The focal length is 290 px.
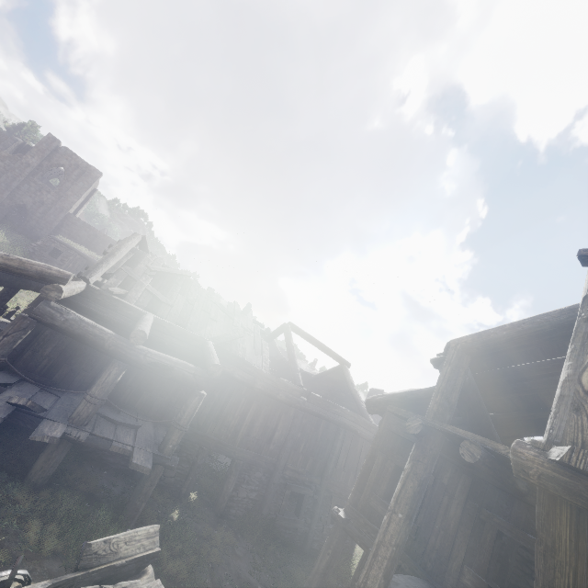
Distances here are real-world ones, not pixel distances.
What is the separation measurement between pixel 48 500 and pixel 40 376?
3618mm

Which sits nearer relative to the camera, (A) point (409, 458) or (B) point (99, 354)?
(A) point (409, 458)

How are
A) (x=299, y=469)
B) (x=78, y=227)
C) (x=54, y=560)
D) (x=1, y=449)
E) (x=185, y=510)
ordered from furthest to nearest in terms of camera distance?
(x=78, y=227), (x=299, y=469), (x=185, y=510), (x=1, y=449), (x=54, y=560)

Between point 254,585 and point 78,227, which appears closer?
point 254,585

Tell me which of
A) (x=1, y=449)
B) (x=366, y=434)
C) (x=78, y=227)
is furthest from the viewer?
(x=78, y=227)

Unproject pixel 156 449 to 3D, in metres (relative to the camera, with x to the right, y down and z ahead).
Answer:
(-3.71, 4.21, 7.95)

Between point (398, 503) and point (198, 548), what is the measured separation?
665cm

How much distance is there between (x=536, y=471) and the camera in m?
2.41

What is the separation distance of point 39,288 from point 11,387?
799cm

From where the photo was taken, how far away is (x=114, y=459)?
9234 millimetres

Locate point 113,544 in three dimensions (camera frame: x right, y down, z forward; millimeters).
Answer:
(-2809, 3895, 4574)

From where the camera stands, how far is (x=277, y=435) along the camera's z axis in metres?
11.8

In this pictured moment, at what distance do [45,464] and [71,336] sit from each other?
2902mm

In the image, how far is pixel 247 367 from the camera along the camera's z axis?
11539 mm

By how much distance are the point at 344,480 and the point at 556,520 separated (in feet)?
41.2

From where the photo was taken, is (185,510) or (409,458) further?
(185,510)

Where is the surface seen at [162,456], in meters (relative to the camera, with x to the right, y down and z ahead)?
(-3.49, 4.29, 7.78)

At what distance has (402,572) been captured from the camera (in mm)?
6414

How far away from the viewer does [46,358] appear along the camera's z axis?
28.4ft

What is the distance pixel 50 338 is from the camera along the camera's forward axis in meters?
8.74

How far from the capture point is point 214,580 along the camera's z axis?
7605 millimetres

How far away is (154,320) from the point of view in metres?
10.1

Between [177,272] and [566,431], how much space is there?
14.3m
